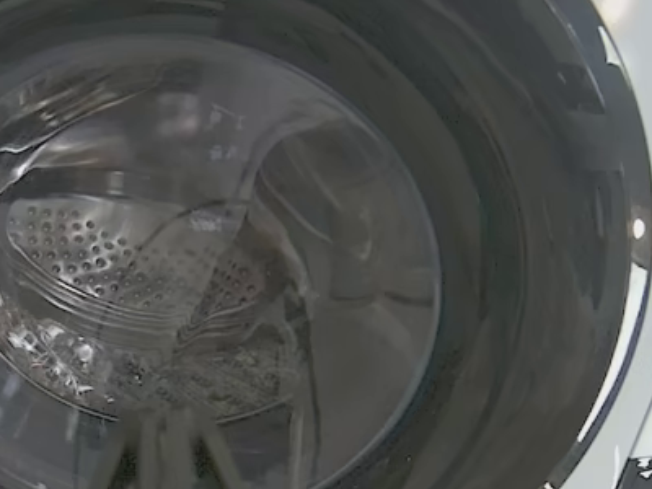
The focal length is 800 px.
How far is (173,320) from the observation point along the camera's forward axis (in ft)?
1.646

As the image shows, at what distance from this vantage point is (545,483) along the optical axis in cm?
49.5

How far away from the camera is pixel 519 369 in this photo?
18.57 inches

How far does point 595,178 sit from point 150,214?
0.238 metres

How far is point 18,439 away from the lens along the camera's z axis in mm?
506

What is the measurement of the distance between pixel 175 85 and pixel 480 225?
0.175 m

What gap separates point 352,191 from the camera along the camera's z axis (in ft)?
1.493

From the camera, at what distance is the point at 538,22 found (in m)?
0.408

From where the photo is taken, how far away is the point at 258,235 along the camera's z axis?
1.582 ft

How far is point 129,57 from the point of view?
420mm

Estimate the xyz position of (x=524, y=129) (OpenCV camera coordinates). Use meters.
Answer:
(0.092, -0.053, 0.421)

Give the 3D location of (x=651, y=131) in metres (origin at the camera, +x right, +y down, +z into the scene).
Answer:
(0.168, -0.057, 0.475)

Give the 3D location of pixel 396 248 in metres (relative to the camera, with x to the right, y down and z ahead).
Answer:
(0.036, 0.003, 0.461)

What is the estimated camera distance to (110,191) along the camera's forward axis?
0.465 m

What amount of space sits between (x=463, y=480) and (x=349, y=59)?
0.831ft

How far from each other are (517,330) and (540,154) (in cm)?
9.7

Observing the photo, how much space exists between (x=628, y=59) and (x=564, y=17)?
60mm
